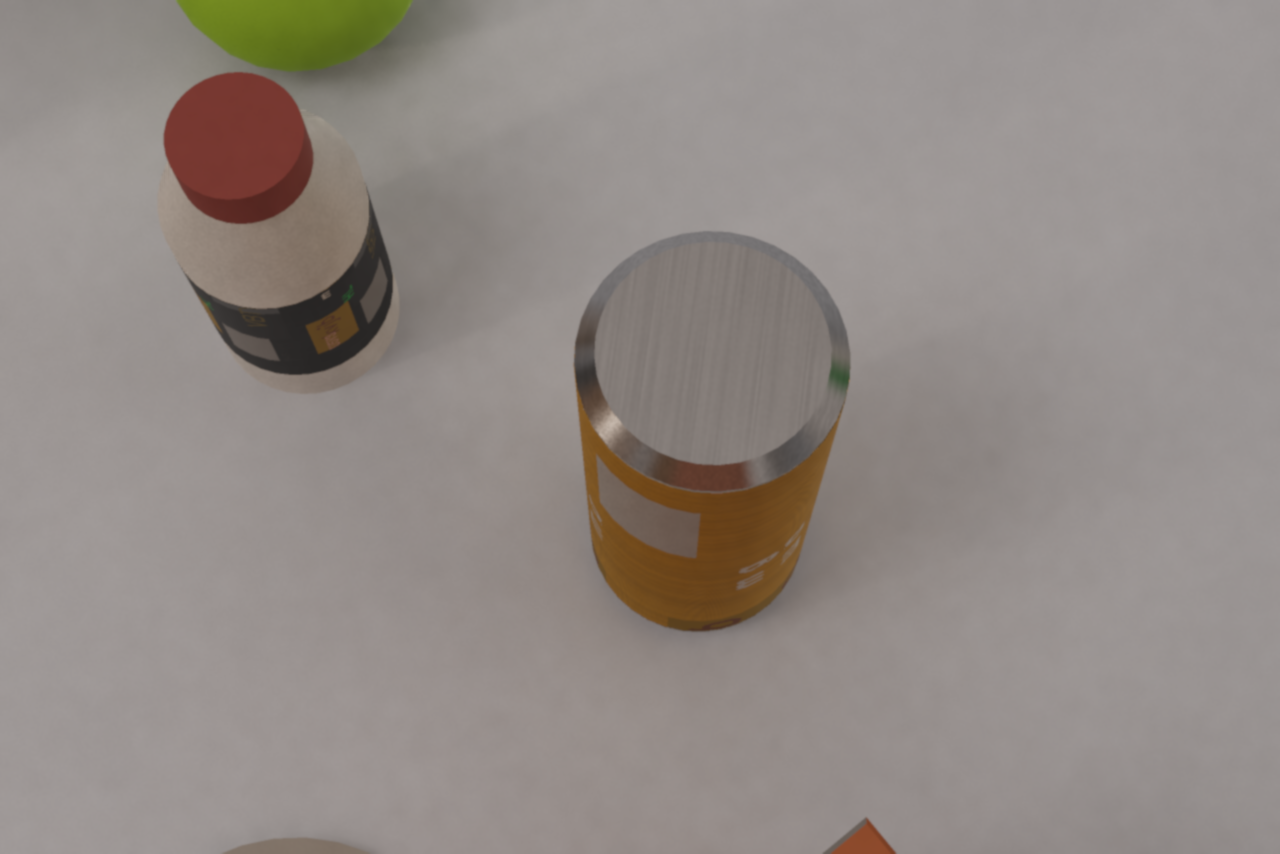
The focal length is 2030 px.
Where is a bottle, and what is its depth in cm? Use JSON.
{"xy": [276, 234], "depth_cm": 44.5}
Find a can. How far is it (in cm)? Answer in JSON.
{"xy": [706, 423], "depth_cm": 37.9}
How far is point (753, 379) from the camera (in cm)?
38.2
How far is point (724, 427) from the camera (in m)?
0.379
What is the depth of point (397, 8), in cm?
52.3
